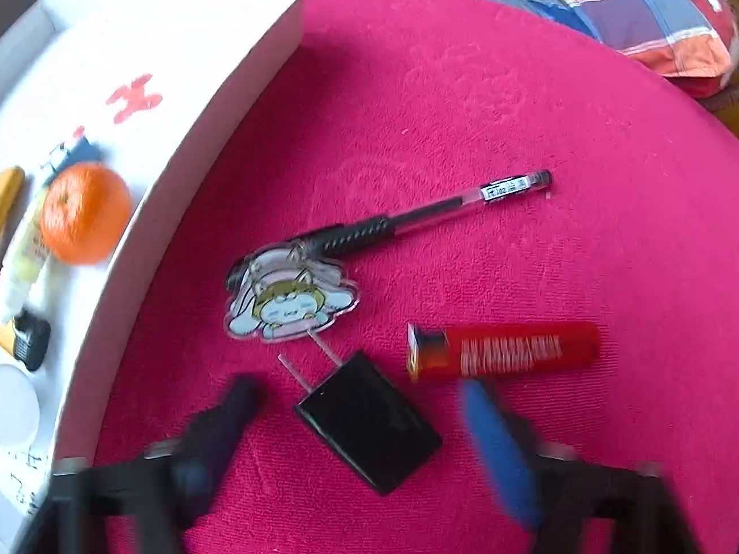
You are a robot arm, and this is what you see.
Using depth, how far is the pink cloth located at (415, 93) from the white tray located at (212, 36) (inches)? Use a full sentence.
distance from the pink cloth located at (415, 93) to the white tray located at (212, 36) is roughly 4.7 inches

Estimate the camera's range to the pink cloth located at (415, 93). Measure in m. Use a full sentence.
The pink cloth located at (415, 93) lies at roughly 0.148 meters from the camera.

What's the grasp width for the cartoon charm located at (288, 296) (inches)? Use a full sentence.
The real-world width of the cartoon charm located at (288, 296) is close to 1.3 inches.

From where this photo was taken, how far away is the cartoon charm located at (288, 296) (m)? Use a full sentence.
The cartoon charm located at (288, 296) has a depth from the camera of 0.107 meters.

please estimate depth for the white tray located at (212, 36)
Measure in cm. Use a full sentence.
Along the camera's viewing axis, the white tray located at (212, 36) is 14.5 centimeters out.

